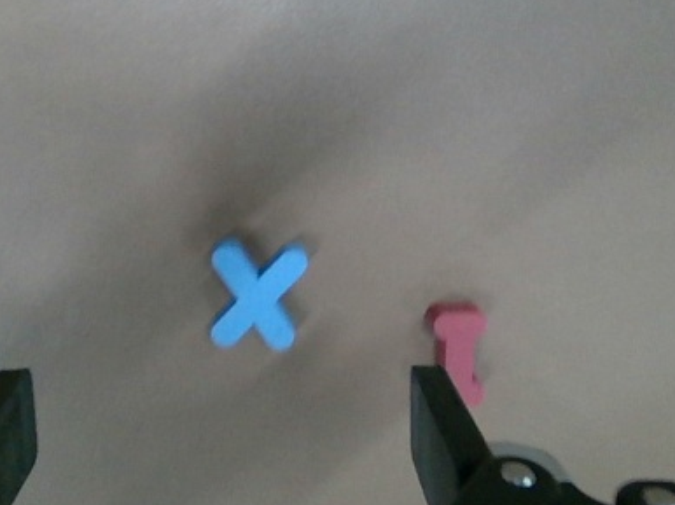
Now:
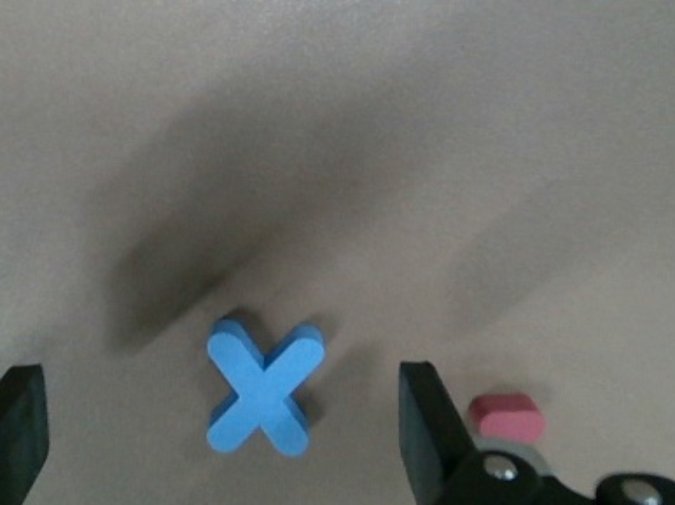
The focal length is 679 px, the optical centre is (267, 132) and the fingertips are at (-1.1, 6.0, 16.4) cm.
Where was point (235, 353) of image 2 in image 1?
[234, 265]
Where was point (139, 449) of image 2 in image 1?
[152, 347]
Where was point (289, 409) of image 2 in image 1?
[278, 310]
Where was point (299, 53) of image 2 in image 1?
[288, 18]
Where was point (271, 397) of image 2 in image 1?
[264, 300]
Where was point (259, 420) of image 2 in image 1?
[254, 319]
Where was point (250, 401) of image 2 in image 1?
[247, 304]
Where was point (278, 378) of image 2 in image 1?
[270, 285]
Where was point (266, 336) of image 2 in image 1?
[260, 251]
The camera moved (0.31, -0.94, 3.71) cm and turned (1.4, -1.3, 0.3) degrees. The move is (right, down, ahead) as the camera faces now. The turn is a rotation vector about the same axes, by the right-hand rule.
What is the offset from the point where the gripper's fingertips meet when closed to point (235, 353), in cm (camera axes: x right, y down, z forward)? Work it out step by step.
In image 1: (234, 265)
Lens distortion: small
Corrected for the turn = (234, 265) rotated by (-1.4, 1.3, -0.3) degrees = (250, 282)
Shift in y = 282 − 353 = -71 px
Pixels from centre = 282 − 132 = 150 px
Depth = (focal length × move down − pixels from centre × move ahead) ÷ shift = (679 × (-0.94) − 150 × 3.71) ÷ (-71) = (-638.26 − 556.5) ÷ (-71) = -1194.76 ÷ (-71) = 16.8 cm
Right of the camera = (x − centre x) × depth ÷ focal length = (235 − 267) × 16.8 ÷ 679 = -0.8 cm
Down from the camera = (y − centre y) × depth ÷ focal length = (353 − 132) × 16.8 ÷ 679 = 5.5 cm
Offset = (right, down, depth) − fingertips = (-0.8, 5.5, 16.8) − (-1.1, 6.0, 16.4) = (0.3, -0.5, 0.4) cm
Between the fingers? yes
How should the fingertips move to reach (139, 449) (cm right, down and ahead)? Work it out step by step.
In image 1: (152, 347)
Lens distortion: small
Corrected for the turn = (152, 347) rotated by (-1.4, 1.3, -0.3) degrees = (168, 365)
Shift in y = 365 − 449 = -84 px
Pixels from centre = 365 − 132 = 233 px
Depth = (focal length × move down − pixels from centre × move ahead) ÷ shift = (679 × (-0.94) − 233 × 3.71) ÷ (-84) = (-638.26 − 864.43) ÷ (-84) = -1502.69 ÷ (-84) = 17.9 cm
Right of the camera = (x − centre x) × depth ÷ focal length = (139 − 267) × 17.9 ÷ 679 = -3.4 cm
Down from the camera = (y − centre y) × depth ÷ focal length = (449 − 132) × 17.9 ÷ 679 = 8.4 cm
Offset = (right, down, depth) − fingertips = (-3.4, 8.4, 17.9) − (-1.1, 6.0, 16.4) = (-2.3, 2.4, 1.5) cm
Between the fingers? no
